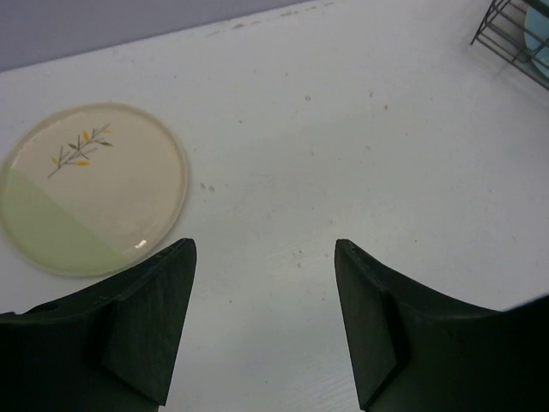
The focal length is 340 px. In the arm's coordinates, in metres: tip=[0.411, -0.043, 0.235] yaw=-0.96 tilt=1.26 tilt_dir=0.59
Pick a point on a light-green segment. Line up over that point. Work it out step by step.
Light-green segment: pixel (53, 231)
Where the gripper would land: (257, 302)
Error right in the picture ~ -0.223 m
Error up in the picture ~ 0.072 m
Picture right, in the arm's axes = (cos(yaw), sin(yaw)) = (cos(-0.96), sin(-0.96)) = (0.574, -0.819)
Picture up, in the arm's axes = (-sin(yaw), cos(yaw)) = (0.819, 0.574)
Move = error right * picture right + error up * picture up = -0.223 * (0.574, -0.819) + 0.072 * (0.819, 0.574) = (-0.069, 0.224) m
Goal = tip + move = (0.411, -0.043) + (-0.069, 0.224) = (0.342, 0.181) m
Distance to move = sqrt((-0.069)**2 + 0.224**2) = 0.234 m
Lined up before the move (within 0.02 m)? 0.234 >= 0.02, so no
